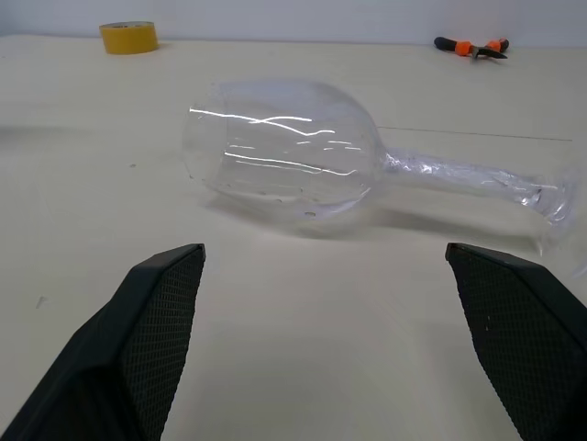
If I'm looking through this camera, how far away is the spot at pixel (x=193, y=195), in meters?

Roughly 0.221 meters from the viewpoint.

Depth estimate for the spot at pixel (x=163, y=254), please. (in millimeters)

It's 91 millimeters away.

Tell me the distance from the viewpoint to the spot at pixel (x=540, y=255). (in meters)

0.158 meters, roughly.

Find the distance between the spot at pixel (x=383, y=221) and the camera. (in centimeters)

It's about 19.4 centimeters away.

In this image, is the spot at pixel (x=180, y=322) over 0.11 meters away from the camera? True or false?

false

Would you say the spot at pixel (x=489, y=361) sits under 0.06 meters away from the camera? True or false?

false

